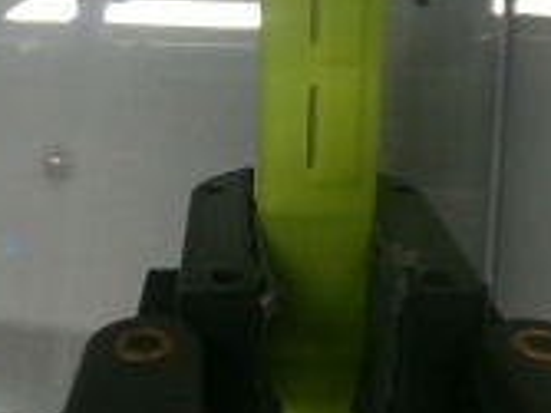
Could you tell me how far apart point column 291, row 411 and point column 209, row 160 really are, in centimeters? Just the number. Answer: 10.1
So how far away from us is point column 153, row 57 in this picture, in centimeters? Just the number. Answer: 18.8
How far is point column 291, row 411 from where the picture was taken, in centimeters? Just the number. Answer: 9.3
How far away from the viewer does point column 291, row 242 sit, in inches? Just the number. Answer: 3.5
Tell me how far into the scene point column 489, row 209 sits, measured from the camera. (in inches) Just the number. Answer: 6.7
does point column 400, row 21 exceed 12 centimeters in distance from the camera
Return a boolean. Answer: true
